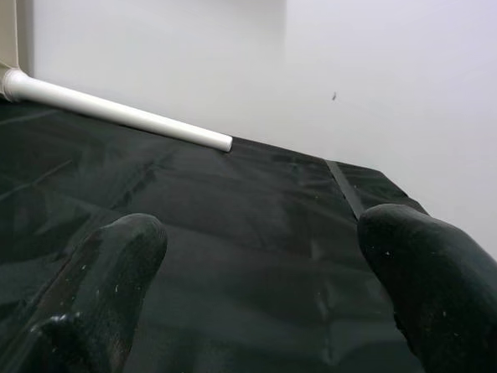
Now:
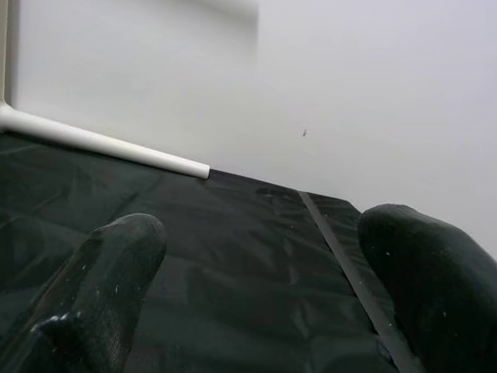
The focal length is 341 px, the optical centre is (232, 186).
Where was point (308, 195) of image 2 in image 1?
[337, 165]
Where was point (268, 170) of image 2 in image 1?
[293, 138]
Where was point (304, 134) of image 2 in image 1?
[334, 97]
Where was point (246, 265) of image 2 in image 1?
[264, 239]
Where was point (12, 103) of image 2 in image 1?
[28, 70]
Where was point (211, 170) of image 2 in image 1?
[233, 140]
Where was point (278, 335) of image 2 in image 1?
[296, 318]
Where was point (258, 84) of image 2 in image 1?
[283, 42]
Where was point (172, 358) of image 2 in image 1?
[174, 341]
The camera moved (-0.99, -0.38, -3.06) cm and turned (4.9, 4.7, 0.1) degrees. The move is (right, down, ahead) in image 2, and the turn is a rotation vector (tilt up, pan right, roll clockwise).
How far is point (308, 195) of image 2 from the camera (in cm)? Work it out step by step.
Same point in image 1: (337, 165)
Lens distortion: small
Without the rotation = (337, 165) rotated by (-4.9, -4.7, -0.1) degrees = (307, 194)
Parallax in x = 307 − 308 = -1 px, too small to triangulate
Depth ≈ 64.4 cm
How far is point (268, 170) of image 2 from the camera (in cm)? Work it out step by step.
Same point in image 1: (293, 138)
Lens distortion: small
Without the rotation = (293, 138) rotated by (-4.9, -4.7, -0.1) degrees = (264, 168)
Parallax in x = 264 − 268 = -4 px, too small to triangulate
Depth ≈ 64.9 cm
